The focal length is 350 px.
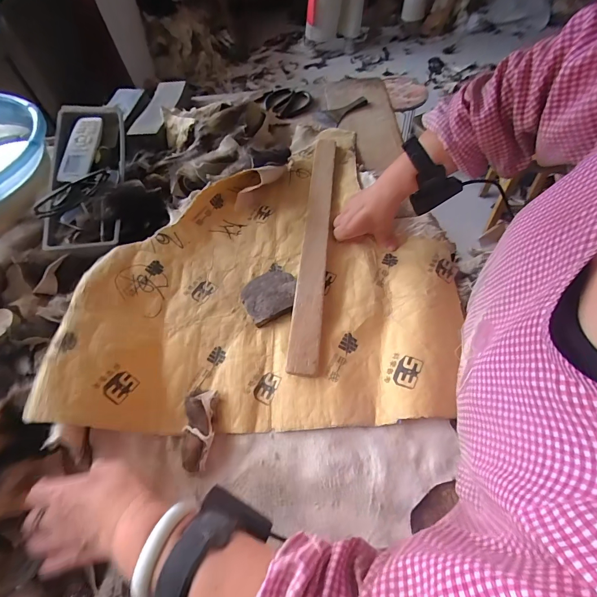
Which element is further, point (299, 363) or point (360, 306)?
point (360, 306)

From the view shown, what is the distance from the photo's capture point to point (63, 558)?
1.039 feet

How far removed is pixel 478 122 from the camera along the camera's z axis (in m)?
0.39

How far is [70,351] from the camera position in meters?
0.45

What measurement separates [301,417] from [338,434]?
0.05 m

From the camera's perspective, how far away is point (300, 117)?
0.81 metres

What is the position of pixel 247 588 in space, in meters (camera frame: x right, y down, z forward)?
(-0.037, 0.209, 0.249)

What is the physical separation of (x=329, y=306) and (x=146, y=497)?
328mm

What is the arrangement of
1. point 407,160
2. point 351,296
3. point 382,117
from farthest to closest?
point 382,117 → point 351,296 → point 407,160

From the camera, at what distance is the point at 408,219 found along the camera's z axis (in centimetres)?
59.8

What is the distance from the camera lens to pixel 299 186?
67.0 centimetres

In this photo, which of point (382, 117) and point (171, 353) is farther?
point (382, 117)

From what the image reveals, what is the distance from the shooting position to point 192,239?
1.974 feet

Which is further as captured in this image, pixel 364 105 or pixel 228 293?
pixel 364 105

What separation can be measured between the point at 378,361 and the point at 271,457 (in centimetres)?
18.5

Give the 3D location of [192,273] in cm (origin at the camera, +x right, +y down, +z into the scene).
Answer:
(-17.5, -4.2, 57.2)

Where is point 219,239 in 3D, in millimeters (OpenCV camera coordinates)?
(-140, -105, 615)

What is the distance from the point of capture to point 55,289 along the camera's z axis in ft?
1.91

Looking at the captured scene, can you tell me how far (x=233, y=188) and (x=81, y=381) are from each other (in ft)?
1.34

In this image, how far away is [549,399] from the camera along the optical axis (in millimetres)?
209

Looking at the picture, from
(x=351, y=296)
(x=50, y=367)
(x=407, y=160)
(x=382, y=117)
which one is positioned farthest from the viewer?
(x=382, y=117)

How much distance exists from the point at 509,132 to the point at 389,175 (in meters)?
0.15

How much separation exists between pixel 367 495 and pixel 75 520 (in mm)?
288
